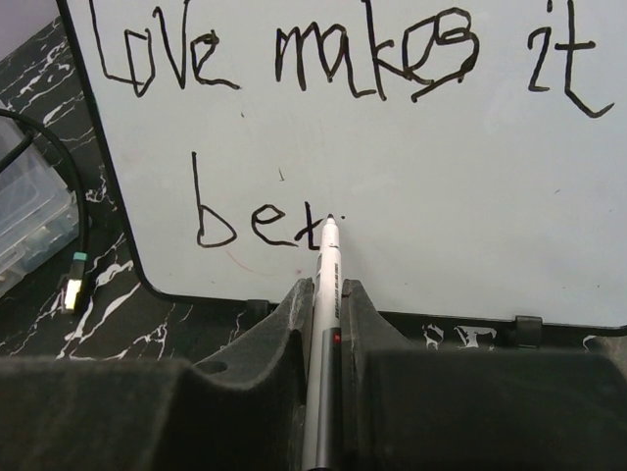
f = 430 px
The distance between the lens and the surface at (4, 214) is 32.7 cm.
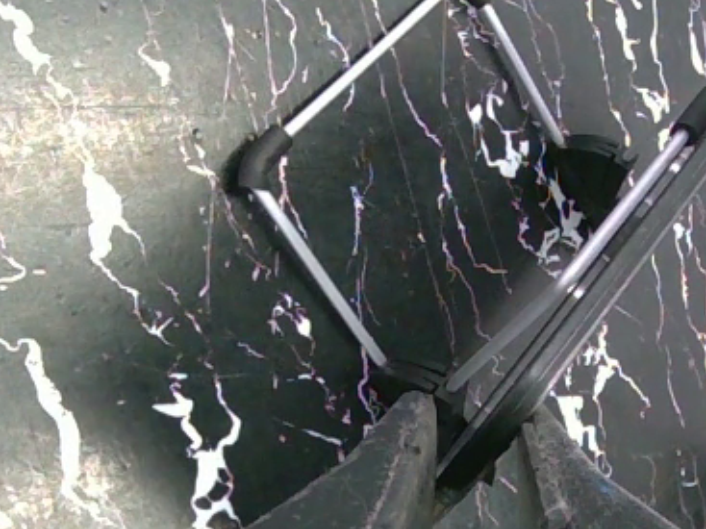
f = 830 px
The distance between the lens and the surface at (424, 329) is 36.0 cm.
